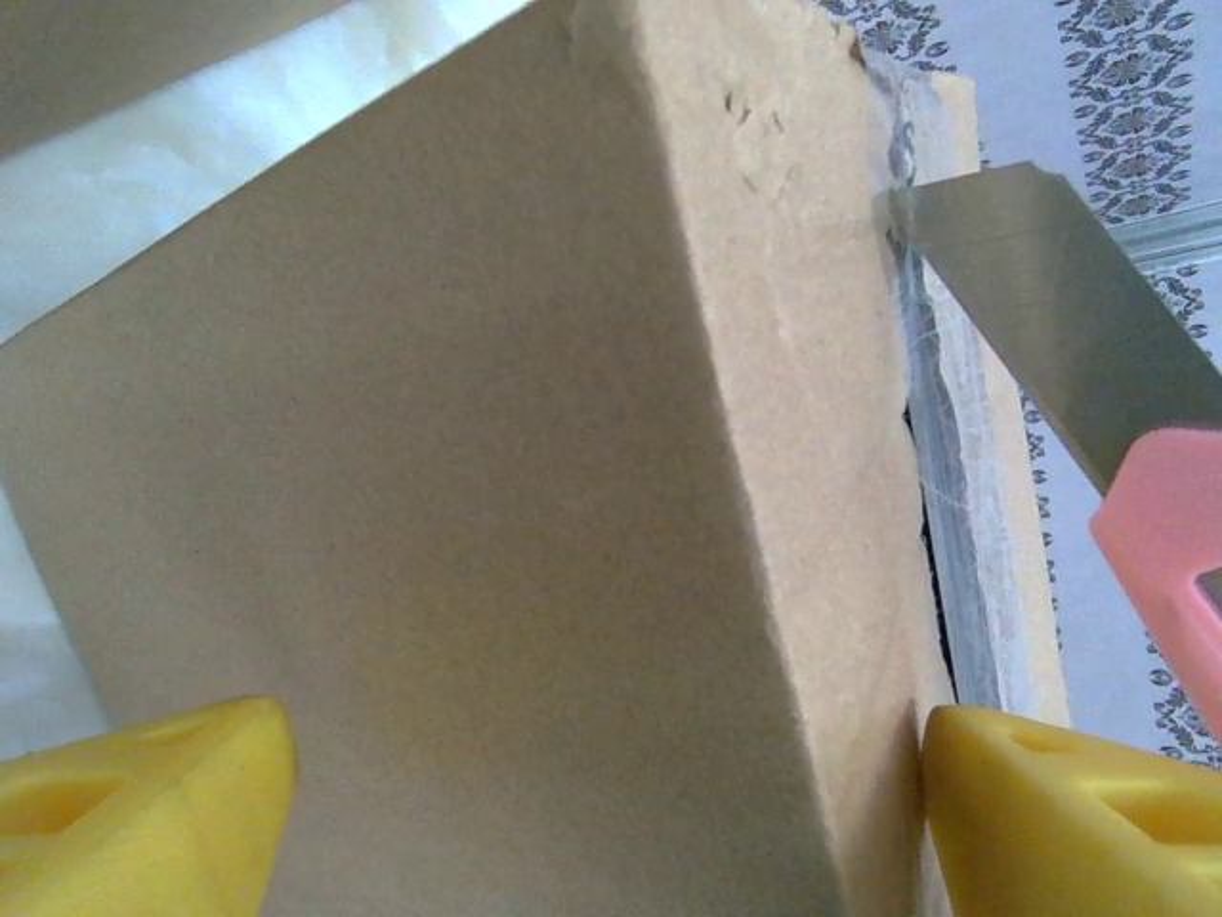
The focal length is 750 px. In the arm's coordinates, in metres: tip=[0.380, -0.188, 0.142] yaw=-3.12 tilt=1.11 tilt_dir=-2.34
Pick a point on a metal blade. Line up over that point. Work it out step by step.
Metal blade: pixel (1100, 402)
Going straight down, the gripper lands at: (604, 739)
Gap right in the picture ~ 0.028 m
Gap up in the picture ~ 0.042 m
Picture right, in the arm's axes = (cos(yaw), sin(yaw)) = (cos(-3.12), sin(-3.12)) = (-1.000, -0.022)
Picture up, in the arm's axes = (-sin(yaw), cos(yaw)) = (0.022, -1.000)
Move = gap right * picture right + gap up * picture up = 0.028 * (-1.000, -0.022) + 0.042 * (0.022, -1.000) = (-0.027, -0.043) m
New position = tip + move = (0.380, -0.188) + (-0.027, -0.043) = (0.353, -0.231) m
Length of the move = sqrt((-0.027)**2 + (-0.043)**2) = 0.051 m
Lined up before the move (within 0.02 m)? 0.051 >= 0.02, so no
